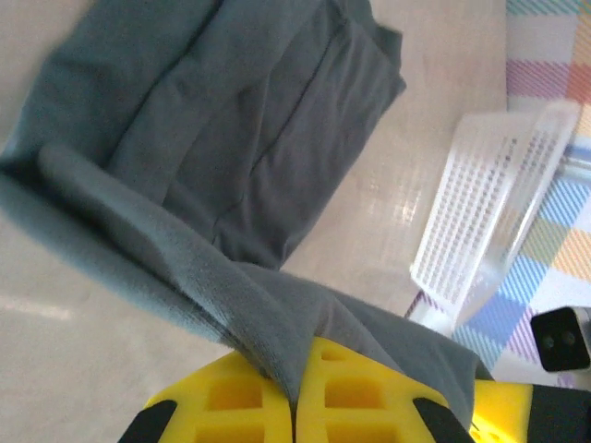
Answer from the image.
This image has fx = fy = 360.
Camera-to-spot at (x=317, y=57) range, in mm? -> 283 millimeters.
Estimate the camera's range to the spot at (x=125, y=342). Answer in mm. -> 261 millimeters.
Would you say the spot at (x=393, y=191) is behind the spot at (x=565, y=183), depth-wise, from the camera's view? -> Nope.
